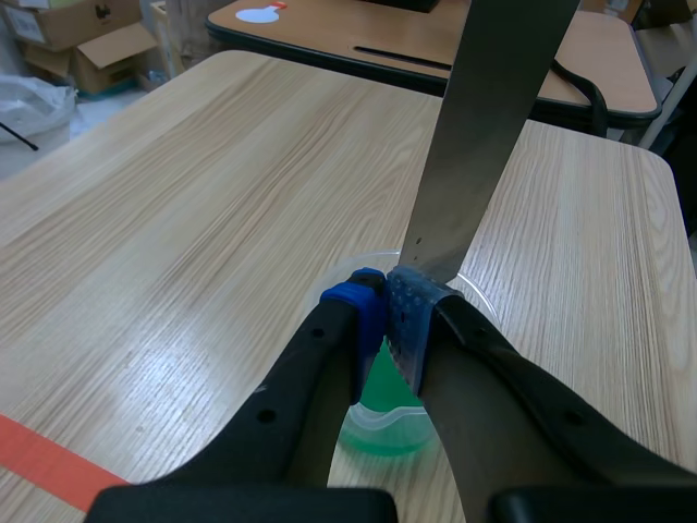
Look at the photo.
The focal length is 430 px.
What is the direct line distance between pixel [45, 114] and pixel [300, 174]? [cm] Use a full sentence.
From pixel [45, 114] to pixel [300, 174] it is 185.3 cm.

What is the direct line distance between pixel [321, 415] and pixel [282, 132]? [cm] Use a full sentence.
From pixel [321, 415] to pixel [282, 132] it is 43.8 cm.

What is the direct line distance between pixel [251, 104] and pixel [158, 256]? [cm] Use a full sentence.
From pixel [251, 104] to pixel [158, 256] it is 26.1 cm.

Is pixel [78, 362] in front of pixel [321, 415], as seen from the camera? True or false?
false

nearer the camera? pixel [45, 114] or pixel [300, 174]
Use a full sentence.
Of pixel [45, 114] and pixel [300, 174], the camera is closer to pixel [300, 174].

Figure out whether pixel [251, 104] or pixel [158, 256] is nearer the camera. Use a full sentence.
The nearer to the camera, of pixel [158, 256] and pixel [251, 104], is pixel [158, 256].

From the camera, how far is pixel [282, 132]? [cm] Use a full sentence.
Relative to the camera, pixel [282, 132] sits at a depth of 47.3 cm.

